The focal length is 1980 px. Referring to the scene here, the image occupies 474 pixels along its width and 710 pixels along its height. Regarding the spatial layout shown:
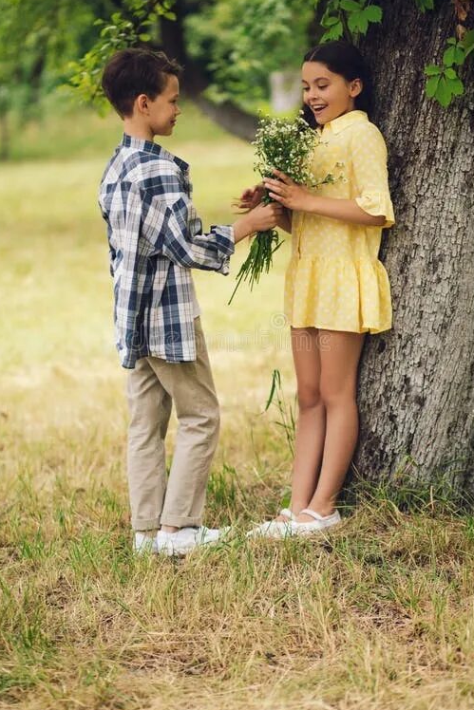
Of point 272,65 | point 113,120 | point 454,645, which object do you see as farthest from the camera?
point 113,120

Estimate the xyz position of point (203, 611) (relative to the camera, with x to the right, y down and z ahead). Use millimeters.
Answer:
(-114, 885, 6831)

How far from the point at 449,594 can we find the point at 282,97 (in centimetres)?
4263

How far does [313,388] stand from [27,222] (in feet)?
84.4

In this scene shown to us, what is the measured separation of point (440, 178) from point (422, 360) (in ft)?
2.45

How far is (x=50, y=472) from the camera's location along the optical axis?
1044cm

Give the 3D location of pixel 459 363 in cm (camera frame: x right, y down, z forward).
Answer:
(89, 3, 792)

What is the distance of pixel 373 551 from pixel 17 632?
1531 mm

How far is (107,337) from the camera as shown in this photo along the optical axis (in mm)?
17342

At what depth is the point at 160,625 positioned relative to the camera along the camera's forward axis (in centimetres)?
672

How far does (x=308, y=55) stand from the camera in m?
7.87

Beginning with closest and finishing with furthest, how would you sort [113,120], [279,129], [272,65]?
1. [279,129]
2. [272,65]
3. [113,120]

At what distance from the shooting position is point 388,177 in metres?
7.99

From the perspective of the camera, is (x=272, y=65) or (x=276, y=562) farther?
(x=272, y=65)

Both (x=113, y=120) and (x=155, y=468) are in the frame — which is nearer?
(x=155, y=468)

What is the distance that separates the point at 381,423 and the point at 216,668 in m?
2.11

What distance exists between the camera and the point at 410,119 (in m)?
7.81

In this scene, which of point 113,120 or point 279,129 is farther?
point 113,120

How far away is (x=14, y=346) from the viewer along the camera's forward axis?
661 inches

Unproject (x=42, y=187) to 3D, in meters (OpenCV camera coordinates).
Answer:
(-4.49, -3.87, 45.64)

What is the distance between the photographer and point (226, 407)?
12.8 meters

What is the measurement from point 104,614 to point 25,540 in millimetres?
1167

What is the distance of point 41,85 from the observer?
200 ft
